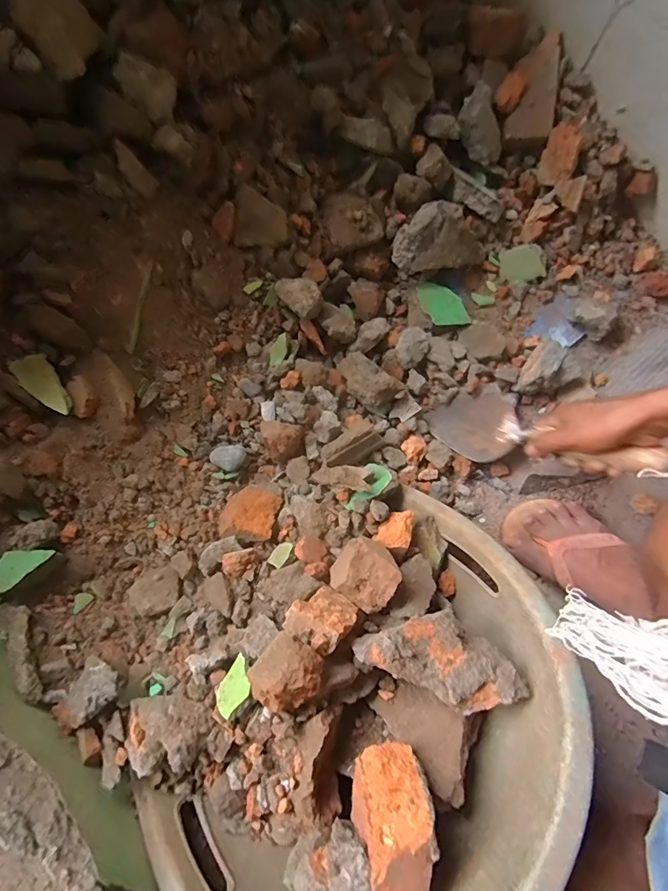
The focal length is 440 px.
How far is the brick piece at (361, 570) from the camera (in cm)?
44.2
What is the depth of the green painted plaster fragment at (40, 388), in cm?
47.5
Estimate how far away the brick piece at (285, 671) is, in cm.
40.0
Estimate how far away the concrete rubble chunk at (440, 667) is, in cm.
42.3
